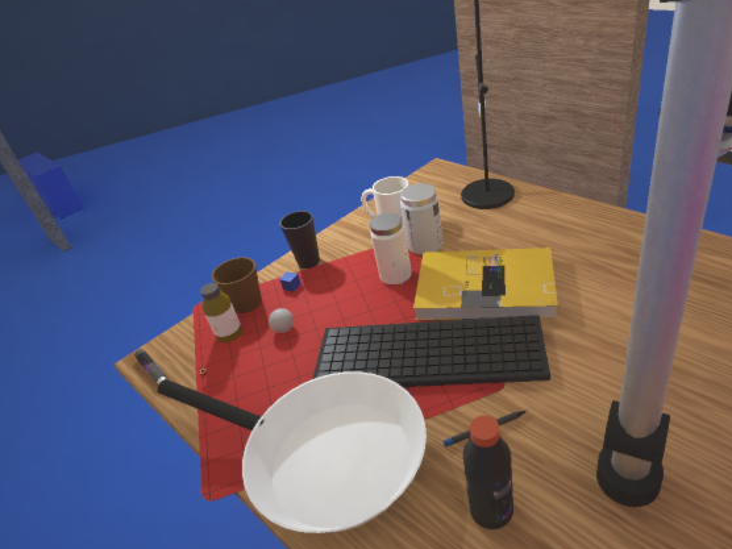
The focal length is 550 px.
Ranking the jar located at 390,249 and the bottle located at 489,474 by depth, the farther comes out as the jar.
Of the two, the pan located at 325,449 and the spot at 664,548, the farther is the pan located at 325,449.
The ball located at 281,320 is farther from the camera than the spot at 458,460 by 24cm.
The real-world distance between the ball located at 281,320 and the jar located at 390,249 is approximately 22cm.
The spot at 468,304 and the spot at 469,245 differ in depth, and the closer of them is the spot at 468,304.
